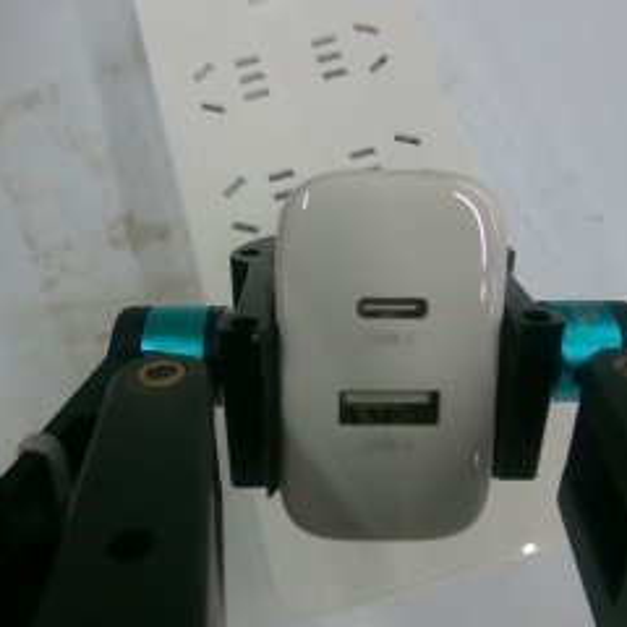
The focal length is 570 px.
Input: Along the camera's depth axis, is the white charger farther or closer than the power strip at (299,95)?
Output: closer
Input: Does the white charger measure wider than 7 cm? (yes/no)
Output: no
Input: Picture-wise, is the white charger up or down from the power strip?
Output: down
